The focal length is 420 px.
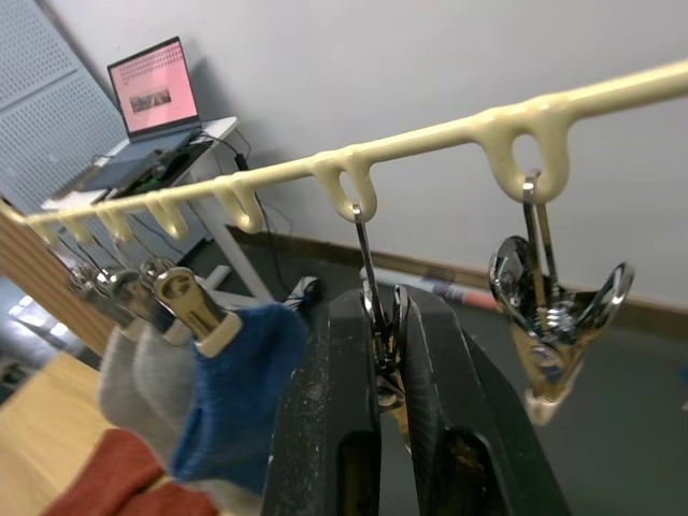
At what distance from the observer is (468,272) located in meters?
1.096

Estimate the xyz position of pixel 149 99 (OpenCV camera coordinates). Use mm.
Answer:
(-554, -447, 1183)

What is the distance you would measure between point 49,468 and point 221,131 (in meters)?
0.818

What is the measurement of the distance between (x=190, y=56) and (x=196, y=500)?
1.162 meters

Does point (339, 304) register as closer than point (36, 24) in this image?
Yes

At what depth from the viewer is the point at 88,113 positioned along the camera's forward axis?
4.786 ft

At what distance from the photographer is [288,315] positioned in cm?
17.3

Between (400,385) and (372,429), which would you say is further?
(400,385)

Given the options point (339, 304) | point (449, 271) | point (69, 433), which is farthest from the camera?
point (449, 271)

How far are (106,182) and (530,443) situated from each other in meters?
1.216

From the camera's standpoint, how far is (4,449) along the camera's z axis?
46.5 centimetres

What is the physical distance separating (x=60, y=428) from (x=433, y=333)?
530 mm

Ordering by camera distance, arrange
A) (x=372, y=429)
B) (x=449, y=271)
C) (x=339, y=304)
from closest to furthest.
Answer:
(x=372, y=429)
(x=339, y=304)
(x=449, y=271)

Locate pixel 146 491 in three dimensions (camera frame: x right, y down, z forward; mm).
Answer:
(-166, 197, 348)

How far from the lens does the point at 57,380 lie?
52.3cm

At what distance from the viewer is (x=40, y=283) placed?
449mm

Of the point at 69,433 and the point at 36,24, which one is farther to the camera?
the point at 36,24

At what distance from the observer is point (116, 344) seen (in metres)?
0.189

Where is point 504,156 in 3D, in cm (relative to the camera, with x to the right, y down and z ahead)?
(3.2, -2.0, 8.4)

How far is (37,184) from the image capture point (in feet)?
4.555

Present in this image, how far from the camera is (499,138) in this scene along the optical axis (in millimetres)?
81

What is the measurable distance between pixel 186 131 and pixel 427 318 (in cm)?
118.9

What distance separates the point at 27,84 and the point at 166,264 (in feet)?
5.246
